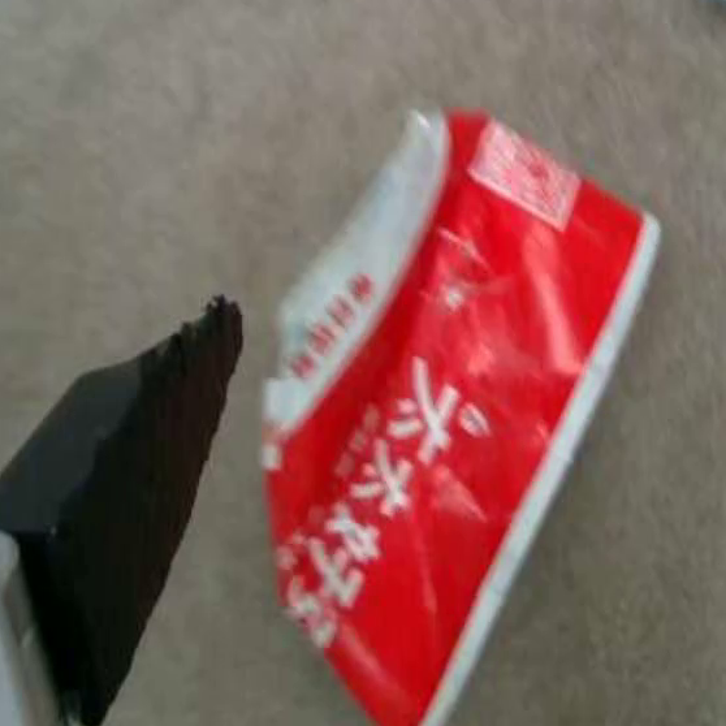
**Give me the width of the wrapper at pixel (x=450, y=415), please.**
Approximately 9.4 centimetres.

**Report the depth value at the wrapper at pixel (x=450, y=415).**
Approximately 21.0 centimetres.

